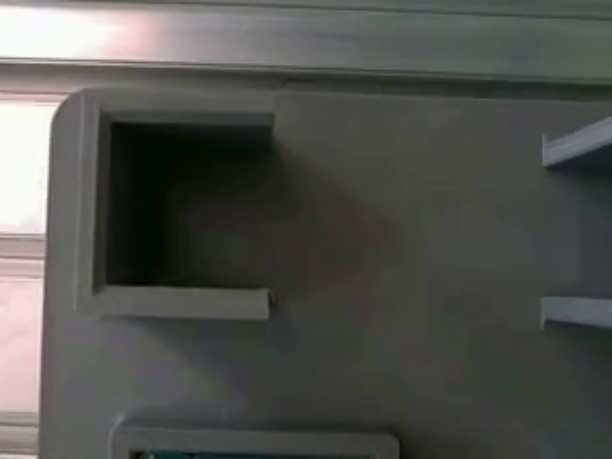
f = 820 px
Between point (x=522, y=25) and point (x=84, y=158), the one that comes first in depth is point (x=84, y=158).
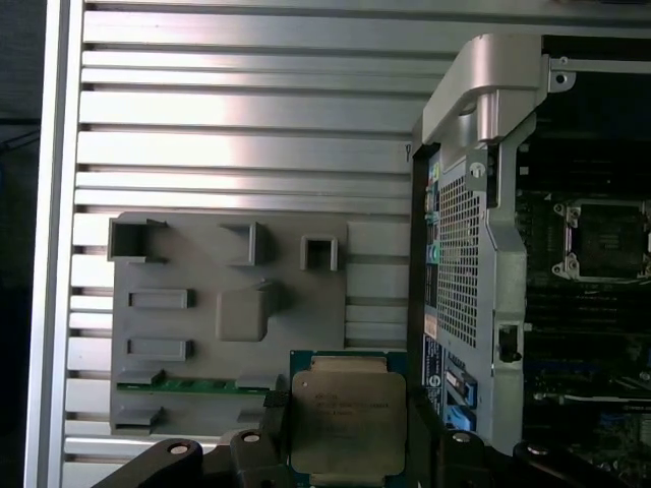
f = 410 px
Between point (x=112, y=360) and the cpu at (x=348, y=419), the one that comes first in depth is the cpu at (x=348, y=419).
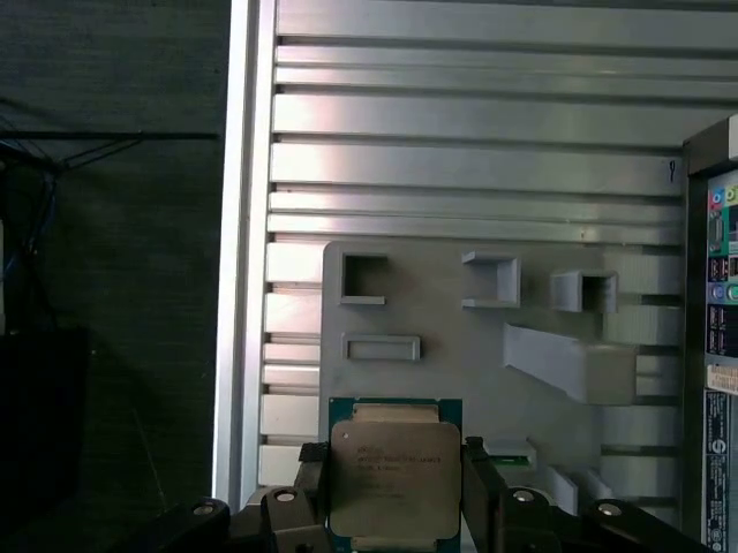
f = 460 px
Between point (x=521, y=464) and the cpu at (x=392, y=477), the one that comes first in depth is the cpu at (x=392, y=477).
